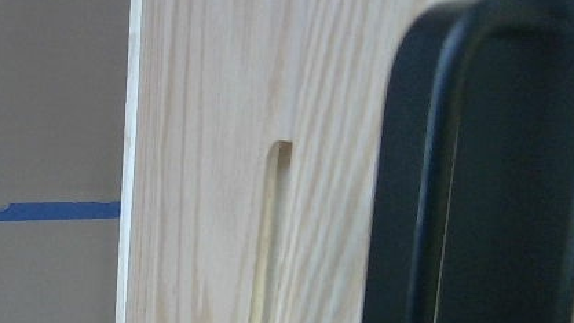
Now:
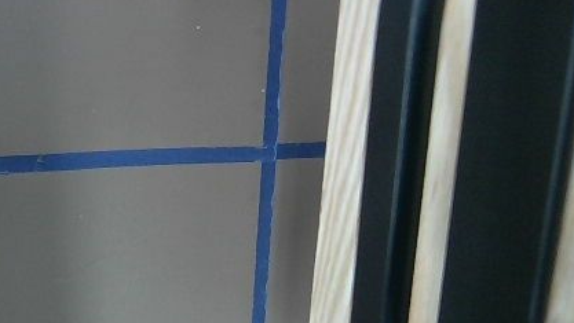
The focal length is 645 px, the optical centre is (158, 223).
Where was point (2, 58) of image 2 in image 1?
out of view
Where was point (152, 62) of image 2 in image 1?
out of view
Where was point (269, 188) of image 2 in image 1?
out of view
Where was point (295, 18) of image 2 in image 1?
out of view
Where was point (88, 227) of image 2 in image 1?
out of view
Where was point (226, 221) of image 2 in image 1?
out of view
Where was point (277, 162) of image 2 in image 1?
out of view
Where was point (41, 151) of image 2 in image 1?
out of view
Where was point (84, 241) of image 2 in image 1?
out of view
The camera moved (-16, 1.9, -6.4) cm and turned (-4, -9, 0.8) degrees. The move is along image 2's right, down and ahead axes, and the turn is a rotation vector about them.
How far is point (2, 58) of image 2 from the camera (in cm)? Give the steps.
In image 1: out of view, so can't triangulate
Estimated depth ~ 33.9 cm
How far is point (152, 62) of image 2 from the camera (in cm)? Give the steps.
In image 1: out of view, so can't triangulate
Estimated depth ~ 35.9 cm
